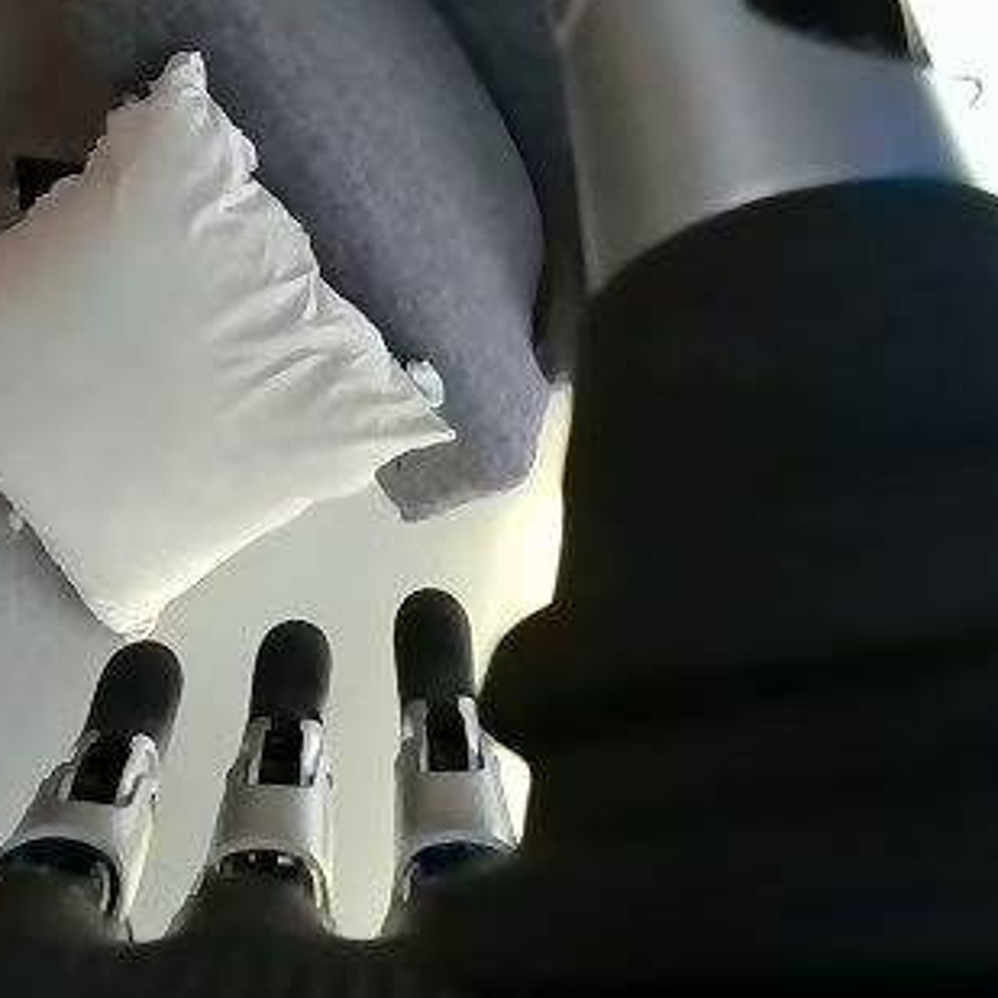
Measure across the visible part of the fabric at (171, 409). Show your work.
True size ≈ 32.7 cm
Edges: (35, 208), (257, 537)
Size in pixels = √((257 − 35)² + (537 − 208)²) = 397 px
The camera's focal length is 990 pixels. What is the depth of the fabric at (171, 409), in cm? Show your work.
Depth = focal length × true size / size in pixels = 990 × 32.7 / 397 = 81.5 cm
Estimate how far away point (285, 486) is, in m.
0.836
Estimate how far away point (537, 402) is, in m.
1.013
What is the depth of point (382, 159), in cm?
89.9
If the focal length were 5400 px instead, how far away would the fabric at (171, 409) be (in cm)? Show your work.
Depth = focal length × true size / size in pixels = 5400 × 32.7 / 397 = 444.8 cm
